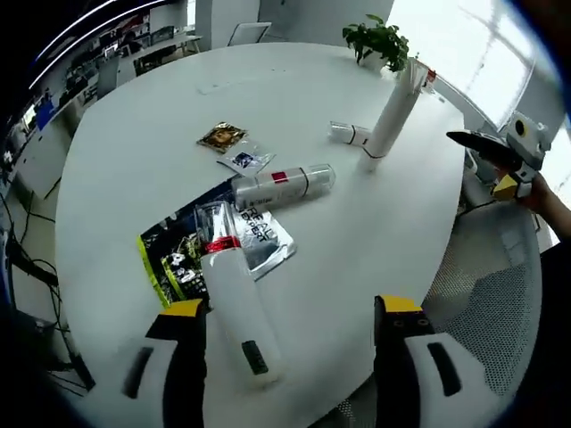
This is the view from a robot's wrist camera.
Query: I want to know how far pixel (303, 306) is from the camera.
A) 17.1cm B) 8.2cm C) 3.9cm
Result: A
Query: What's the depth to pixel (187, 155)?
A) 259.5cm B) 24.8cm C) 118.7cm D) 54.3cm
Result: B
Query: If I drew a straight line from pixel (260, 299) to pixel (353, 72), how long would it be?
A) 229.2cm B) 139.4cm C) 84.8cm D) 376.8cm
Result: C
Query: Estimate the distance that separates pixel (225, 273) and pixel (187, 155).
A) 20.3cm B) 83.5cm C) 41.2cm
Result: A
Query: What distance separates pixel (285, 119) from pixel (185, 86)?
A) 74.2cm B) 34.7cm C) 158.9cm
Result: B
